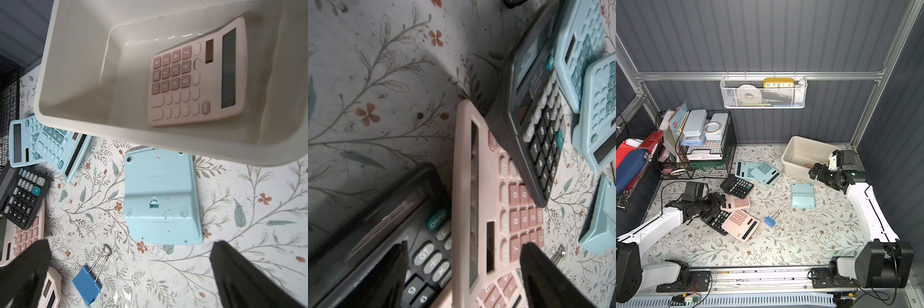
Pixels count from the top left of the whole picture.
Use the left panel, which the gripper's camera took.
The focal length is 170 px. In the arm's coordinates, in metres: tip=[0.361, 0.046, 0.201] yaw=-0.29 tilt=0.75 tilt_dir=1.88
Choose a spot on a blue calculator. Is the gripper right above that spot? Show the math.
Blue calculator: pixel (162, 197)
Going straight down, the gripper lands at: (187, 206)
Gap right in the image ≈ -0.038 m
Gap up in the image ≈ 0.008 m
Image right, in the arm's axes = (cos(yaw), sin(yaw)) = (cos(-0.29), sin(-0.29)) = (0.958, -0.286)
Image up, in the arm's axes = (-sin(yaw), cos(yaw)) = (0.286, 0.958)
Move = gap right × image right + gap up × image up = -0.038 × (0.958, -0.286) + 0.008 × (0.286, 0.958) = (-0.034, 0.019) m
Goal = tip + move = (0.361, 0.046) + (-0.034, 0.019) = (0.327, 0.065) m
Length of the move = √((-0.034)² + 0.019²) = 0.039 m
Lined up (within 0.02 m)? 0.039 ≥ 0.02, so no
